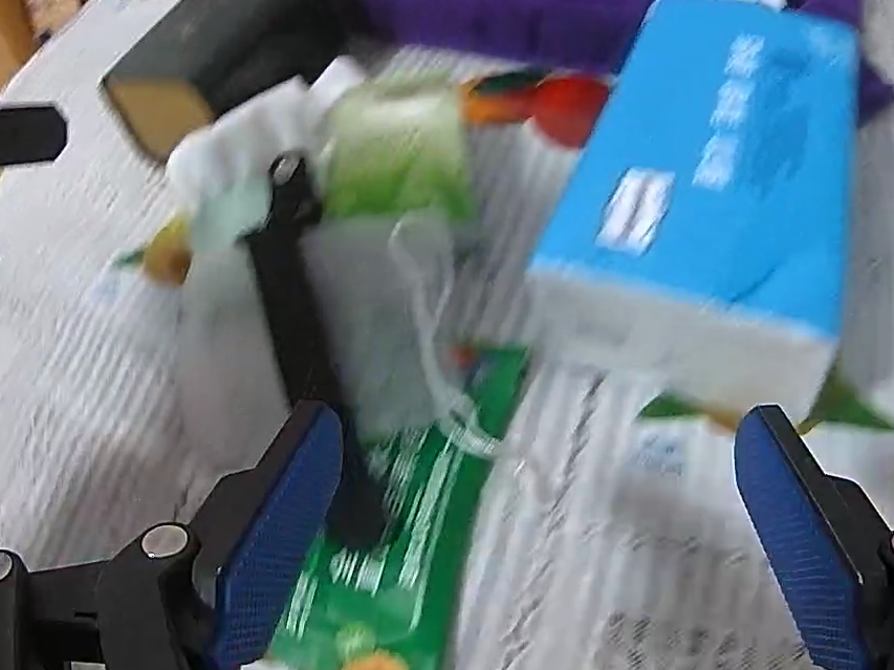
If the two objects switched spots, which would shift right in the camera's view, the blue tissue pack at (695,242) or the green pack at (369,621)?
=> the green pack
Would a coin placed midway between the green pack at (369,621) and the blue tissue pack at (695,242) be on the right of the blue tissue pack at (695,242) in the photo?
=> no
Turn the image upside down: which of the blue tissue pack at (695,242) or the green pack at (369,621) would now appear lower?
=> the blue tissue pack
